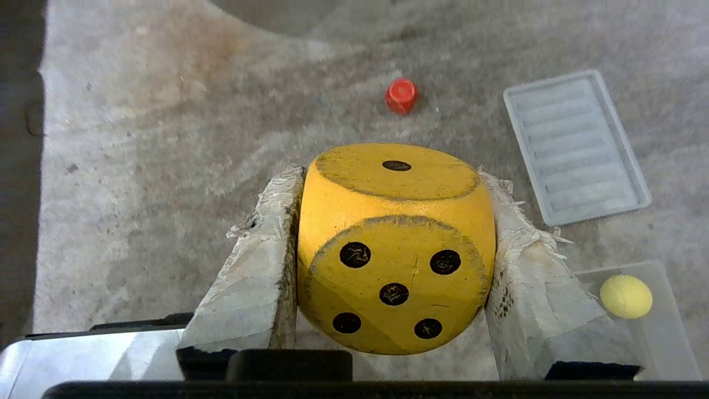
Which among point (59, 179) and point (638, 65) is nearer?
point (638, 65)

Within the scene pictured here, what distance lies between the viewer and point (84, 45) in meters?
0.819

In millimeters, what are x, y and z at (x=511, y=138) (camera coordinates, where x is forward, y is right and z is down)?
(664, 294, -119)

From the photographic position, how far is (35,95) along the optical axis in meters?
0.802

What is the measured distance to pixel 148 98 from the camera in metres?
0.768

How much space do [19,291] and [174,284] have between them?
32.3 centimetres

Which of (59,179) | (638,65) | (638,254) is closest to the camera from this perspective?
(638,254)

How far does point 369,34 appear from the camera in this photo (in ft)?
2.443

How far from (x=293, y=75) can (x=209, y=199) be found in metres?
0.306

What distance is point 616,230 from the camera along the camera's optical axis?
0.610 meters

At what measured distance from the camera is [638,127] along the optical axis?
64.5 centimetres

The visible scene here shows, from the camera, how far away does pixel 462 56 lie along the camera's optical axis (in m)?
0.711

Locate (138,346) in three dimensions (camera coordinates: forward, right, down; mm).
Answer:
(398, -244, 163)

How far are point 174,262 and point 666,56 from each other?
102.1cm

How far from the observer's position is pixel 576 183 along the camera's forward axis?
633 mm

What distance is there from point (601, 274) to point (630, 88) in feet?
1.176

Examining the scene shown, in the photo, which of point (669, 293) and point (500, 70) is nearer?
point (669, 293)

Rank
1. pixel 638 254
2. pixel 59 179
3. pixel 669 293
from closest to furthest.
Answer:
pixel 669 293 → pixel 638 254 → pixel 59 179

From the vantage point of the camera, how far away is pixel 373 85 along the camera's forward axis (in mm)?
718

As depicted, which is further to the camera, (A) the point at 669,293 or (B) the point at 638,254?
(B) the point at 638,254

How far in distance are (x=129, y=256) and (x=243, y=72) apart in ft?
1.435

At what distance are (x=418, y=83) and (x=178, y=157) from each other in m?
0.511

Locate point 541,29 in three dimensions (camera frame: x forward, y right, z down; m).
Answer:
(0.707, 0.376, -0.346)
